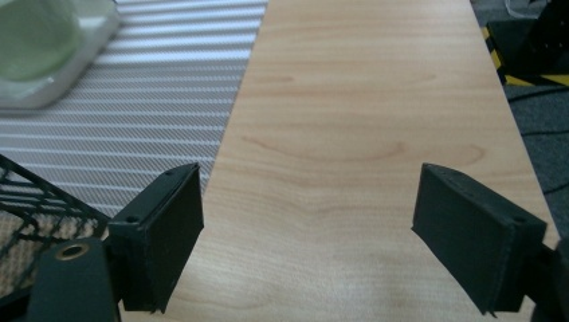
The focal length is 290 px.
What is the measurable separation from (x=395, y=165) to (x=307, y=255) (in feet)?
0.230

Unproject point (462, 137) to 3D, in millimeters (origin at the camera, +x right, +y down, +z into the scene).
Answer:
(103, -13, 167)

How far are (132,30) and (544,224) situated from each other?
0.339 metres

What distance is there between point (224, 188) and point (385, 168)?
92 millimetres

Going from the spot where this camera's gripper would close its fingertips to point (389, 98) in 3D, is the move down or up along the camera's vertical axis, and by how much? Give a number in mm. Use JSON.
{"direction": "up", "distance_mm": 47}

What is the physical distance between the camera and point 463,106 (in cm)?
18.0

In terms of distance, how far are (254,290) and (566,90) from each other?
129.0 centimetres

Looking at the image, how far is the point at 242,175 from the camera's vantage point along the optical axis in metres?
0.173

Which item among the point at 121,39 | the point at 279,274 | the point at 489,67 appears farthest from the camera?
the point at 121,39

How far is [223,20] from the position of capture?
275 mm

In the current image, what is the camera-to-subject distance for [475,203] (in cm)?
7.1

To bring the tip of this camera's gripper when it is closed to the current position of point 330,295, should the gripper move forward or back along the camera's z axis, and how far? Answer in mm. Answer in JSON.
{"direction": "forward", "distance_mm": 18}

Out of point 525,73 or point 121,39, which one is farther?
point 525,73

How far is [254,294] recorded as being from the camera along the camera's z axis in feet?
0.444

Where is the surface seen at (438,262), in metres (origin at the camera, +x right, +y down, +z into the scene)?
(0.070, 0.046, 0.132)

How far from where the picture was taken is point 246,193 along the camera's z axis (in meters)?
0.166

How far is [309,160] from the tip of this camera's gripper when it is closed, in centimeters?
6.1

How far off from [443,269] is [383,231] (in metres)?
0.030

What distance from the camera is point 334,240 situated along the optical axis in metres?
0.144

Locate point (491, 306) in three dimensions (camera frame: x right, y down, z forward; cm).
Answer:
(4.8, 3.4, 6.7)

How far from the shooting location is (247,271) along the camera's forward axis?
0.141 metres

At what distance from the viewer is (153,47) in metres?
0.266

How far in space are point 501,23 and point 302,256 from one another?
135.9 cm

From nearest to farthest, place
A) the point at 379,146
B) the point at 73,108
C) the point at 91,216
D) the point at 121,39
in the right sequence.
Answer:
the point at 91,216 < the point at 379,146 < the point at 73,108 < the point at 121,39

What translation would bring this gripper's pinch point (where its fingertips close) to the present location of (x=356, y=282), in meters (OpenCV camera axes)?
(0.024, 0.049, 0.020)

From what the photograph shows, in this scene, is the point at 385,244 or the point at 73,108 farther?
the point at 73,108

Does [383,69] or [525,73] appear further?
[525,73]
